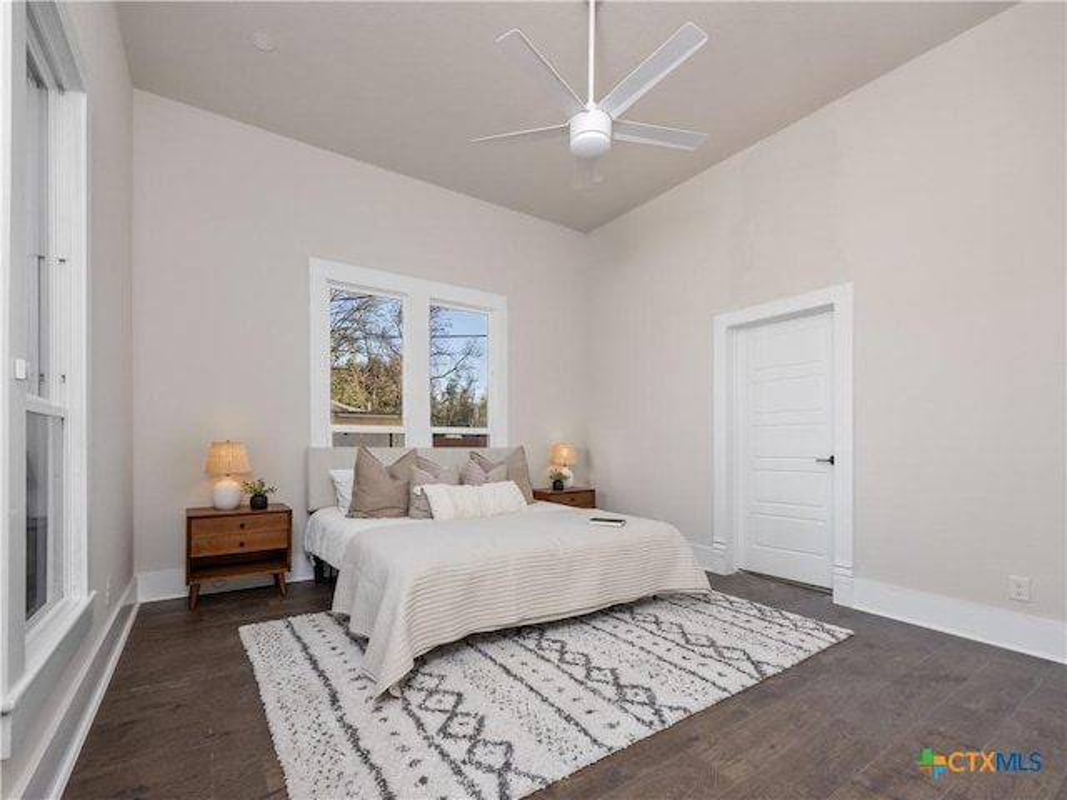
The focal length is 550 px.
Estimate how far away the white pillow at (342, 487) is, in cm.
399.6
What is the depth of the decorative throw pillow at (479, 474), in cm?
419.5
